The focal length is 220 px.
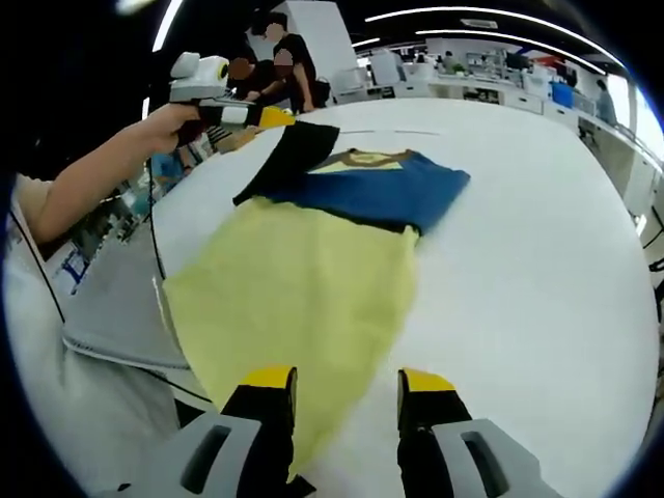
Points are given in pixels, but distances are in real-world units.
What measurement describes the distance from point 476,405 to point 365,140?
51.4cm

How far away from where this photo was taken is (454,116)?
0.462 metres

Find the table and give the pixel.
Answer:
[540,259]

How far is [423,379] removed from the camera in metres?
0.087

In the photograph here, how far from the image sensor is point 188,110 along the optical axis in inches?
6.40

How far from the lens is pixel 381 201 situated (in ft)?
0.810

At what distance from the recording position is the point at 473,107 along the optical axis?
53.0cm

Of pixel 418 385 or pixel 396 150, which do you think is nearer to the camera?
pixel 418 385

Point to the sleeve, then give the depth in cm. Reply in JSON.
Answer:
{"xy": [285, 156], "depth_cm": 29.0}

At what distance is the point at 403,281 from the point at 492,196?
0.176 m

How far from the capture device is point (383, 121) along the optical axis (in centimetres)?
53.6

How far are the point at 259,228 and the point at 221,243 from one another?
0.076 m

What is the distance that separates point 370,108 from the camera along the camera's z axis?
740mm

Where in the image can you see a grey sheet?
(114,301)

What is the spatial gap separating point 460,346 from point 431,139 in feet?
1.345

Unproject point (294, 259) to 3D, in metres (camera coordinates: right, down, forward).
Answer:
(-0.051, -0.007, 0.233)

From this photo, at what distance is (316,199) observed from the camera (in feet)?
0.976

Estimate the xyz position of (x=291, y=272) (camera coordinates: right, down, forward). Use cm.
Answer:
(-5.2, 0.7, 22.3)

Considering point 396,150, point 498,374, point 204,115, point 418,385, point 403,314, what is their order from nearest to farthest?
1. point 418,385
2. point 498,374
3. point 403,314
4. point 204,115
5. point 396,150

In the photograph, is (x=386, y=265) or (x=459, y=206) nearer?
(x=386, y=265)
